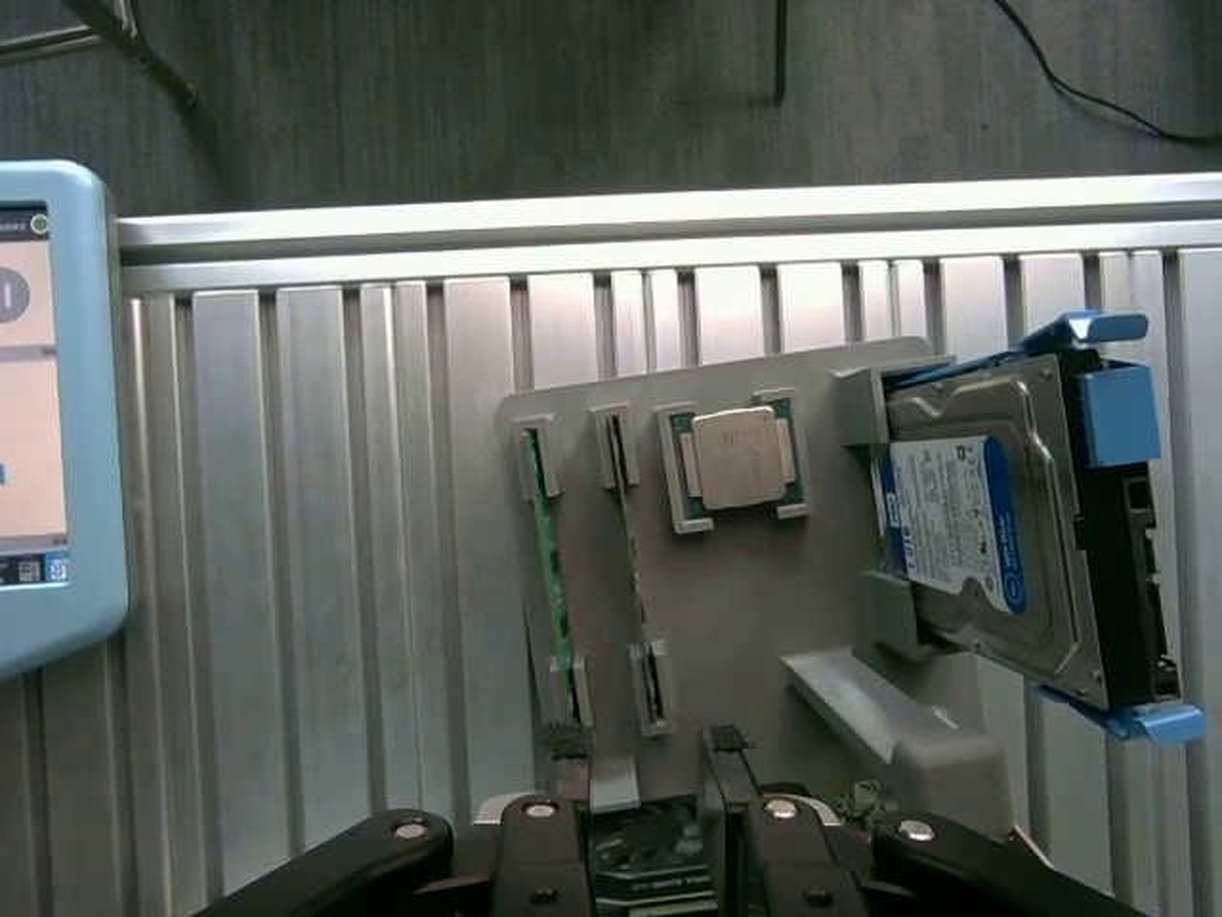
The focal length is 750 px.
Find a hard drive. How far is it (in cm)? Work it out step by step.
Pixel: (1012, 476)
Opposite edges: (1006, 354), (1035, 679)
Size in pixels = sqrt((1035 - 1006)**2 + (679 - 354)**2) = 326 px
Real size ~ 10.4 cm
Depth = focal length * real size / size in pixels = 750 * 10.4 / 326 = 23.9 cm
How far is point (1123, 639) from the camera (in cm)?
20.6
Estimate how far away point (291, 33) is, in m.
1.186
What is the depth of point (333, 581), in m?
0.351
